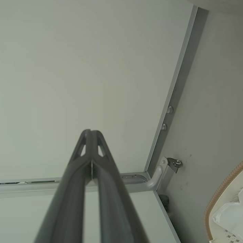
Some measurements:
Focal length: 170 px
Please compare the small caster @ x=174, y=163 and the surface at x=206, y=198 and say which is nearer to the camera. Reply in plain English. Of the small caster @ x=174, y=163 and the surface at x=206, y=198, nearest the camera position is the surface at x=206, y=198.
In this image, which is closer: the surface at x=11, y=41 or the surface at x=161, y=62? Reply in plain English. In the depth comparison of the surface at x=11, y=41 and the surface at x=161, y=62, the closer one is the surface at x=11, y=41.
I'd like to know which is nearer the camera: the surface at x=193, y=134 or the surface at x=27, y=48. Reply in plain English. Between the surface at x=193, y=134 and the surface at x=27, y=48, the one more in the foreground is the surface at x=27, y=48.
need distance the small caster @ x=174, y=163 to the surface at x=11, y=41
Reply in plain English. Between the small caster @ x=174, y=163 and the surface at x=11, y=41, the distance is 811 millimeters.
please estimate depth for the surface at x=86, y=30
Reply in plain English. The surface at x=86, y=30 has a depth from the camera of 555 millimeters.
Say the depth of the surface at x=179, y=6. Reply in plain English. From the lens, the surface at x=179, y=6 is about 598 millimeters away.
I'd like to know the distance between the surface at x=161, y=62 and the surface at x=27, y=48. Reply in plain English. Measured point to point, the surface at x=161, y=62 and the surface at x=27, y=48 are 503 millimeters apart.
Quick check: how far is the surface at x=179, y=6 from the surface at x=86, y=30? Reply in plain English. Measured in 3D, the distance from the surface at x=179, y=6 to the surface at x=86, y=30 is 322 millimeters.
